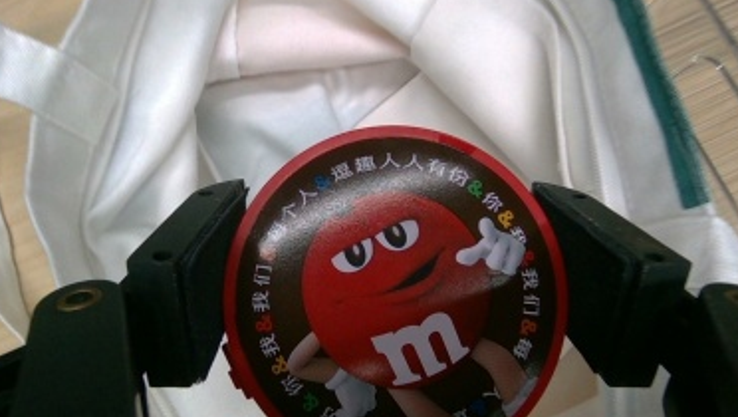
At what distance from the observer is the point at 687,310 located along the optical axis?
7.0 centimetres

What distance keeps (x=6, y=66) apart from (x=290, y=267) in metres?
0.141

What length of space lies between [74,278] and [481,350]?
0.151 m

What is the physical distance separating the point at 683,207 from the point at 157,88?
20.7 centimetres

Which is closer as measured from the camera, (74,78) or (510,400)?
(510,400)

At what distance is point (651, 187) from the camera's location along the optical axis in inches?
5.90

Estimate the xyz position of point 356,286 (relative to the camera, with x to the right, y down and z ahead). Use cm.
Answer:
(-0.2, 1.3, 7.0)

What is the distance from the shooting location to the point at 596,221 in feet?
0.260

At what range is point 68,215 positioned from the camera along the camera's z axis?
0.533ft

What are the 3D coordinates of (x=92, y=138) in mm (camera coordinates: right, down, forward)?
(-111, -28, 169)

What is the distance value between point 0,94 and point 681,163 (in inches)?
8.90

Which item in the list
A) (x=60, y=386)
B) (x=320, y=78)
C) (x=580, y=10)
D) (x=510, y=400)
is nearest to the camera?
(x=60, y=386)

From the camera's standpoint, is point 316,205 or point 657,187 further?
point 657,187

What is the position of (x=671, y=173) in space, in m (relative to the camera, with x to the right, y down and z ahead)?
(0.100, -0.012, 0.144)

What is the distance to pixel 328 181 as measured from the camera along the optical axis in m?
0.072

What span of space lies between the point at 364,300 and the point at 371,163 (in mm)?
23

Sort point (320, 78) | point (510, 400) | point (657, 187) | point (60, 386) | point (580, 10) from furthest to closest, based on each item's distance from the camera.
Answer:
point (320, 78)
point (580, 10)
point (657, 187)
point (510, 400)
point (60, 386)

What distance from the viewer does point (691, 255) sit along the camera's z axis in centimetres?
13.2

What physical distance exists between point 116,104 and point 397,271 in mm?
162

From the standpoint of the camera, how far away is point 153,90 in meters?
0.187

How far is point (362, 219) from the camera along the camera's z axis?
2.80 inches

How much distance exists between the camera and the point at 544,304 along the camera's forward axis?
7.2 cm

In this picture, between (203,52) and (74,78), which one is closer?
(74,78)
